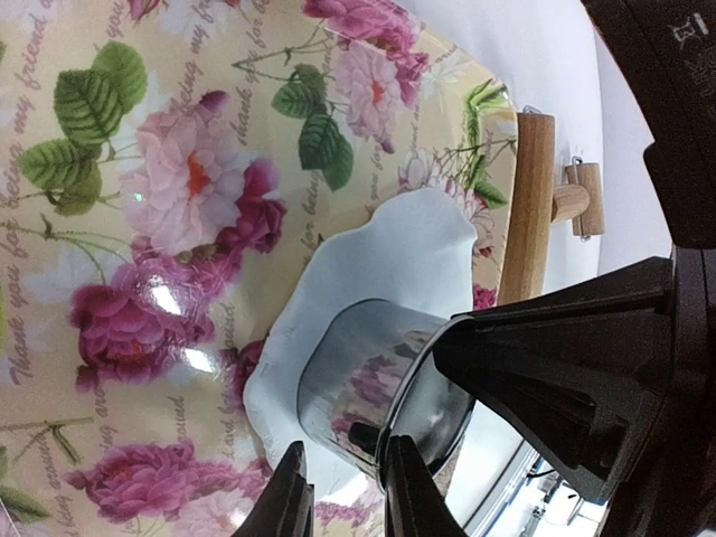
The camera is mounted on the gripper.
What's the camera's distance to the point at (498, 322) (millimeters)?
110mm
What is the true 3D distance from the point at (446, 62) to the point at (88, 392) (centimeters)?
15.2cm
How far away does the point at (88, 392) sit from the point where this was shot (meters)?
0.070m
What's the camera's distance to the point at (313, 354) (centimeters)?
11.0cm
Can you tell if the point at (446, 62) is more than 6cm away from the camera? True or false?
true
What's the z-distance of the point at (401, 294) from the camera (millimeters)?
134mm
